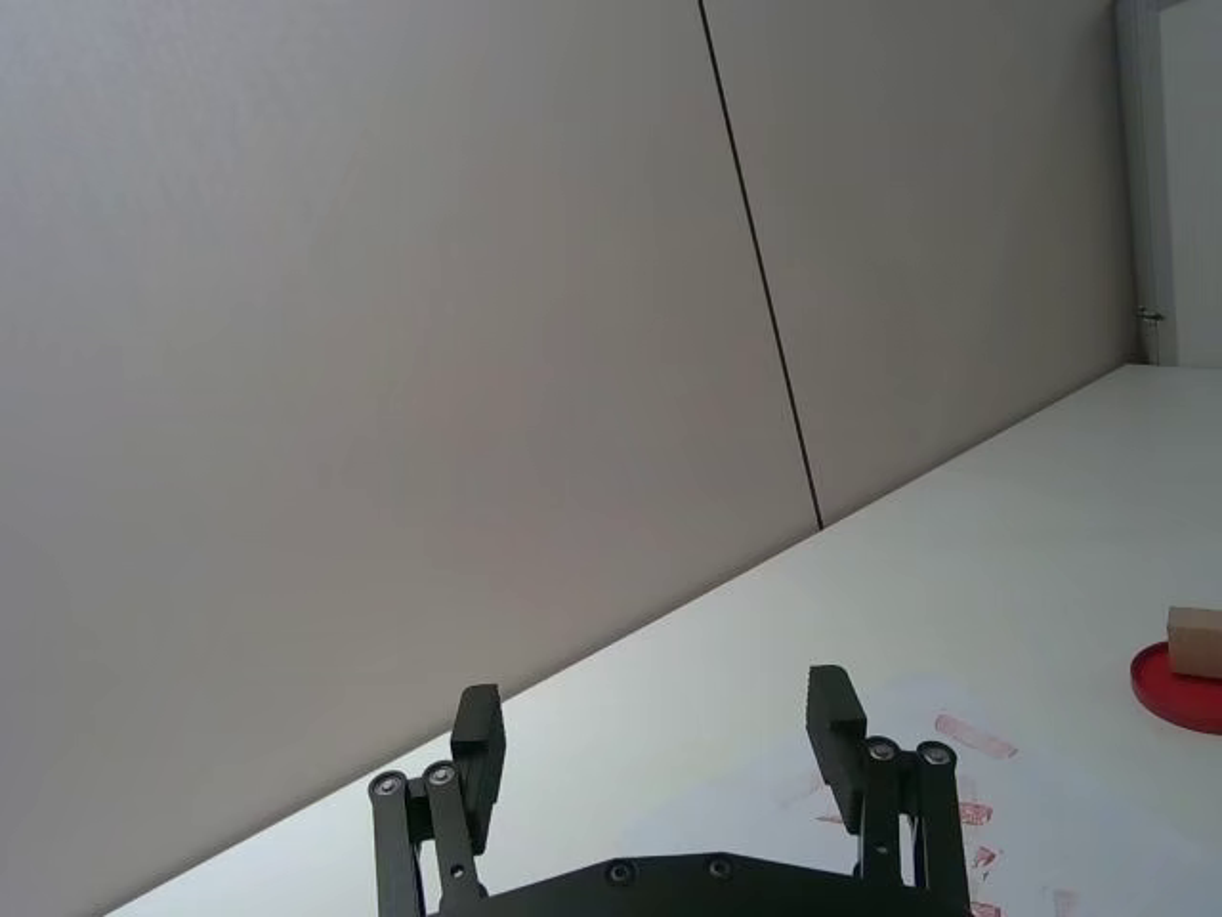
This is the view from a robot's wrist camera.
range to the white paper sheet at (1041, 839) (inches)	12.6
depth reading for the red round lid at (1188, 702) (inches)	14.1
